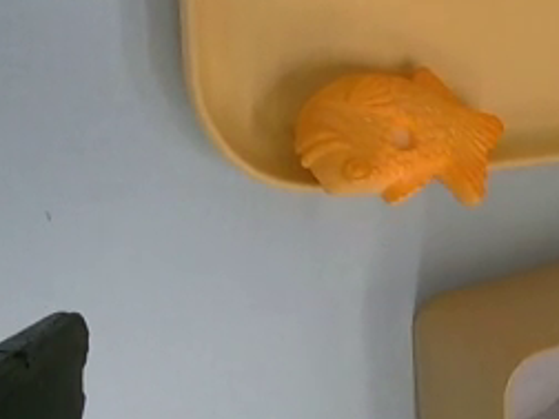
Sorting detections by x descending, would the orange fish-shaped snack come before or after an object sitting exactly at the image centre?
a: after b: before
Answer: b
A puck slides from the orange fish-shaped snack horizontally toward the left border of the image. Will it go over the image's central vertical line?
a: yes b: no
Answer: a
